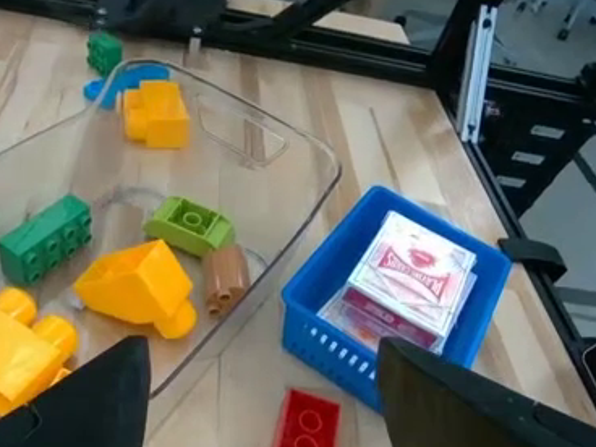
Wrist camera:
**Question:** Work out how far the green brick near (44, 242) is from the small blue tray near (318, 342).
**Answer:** Roughly 185 mm.

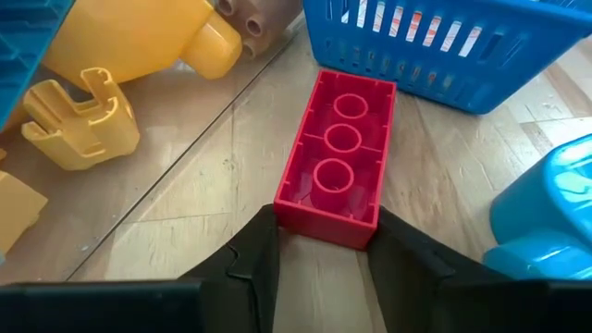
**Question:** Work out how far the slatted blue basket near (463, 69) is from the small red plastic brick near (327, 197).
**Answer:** Roughly 80 mm.

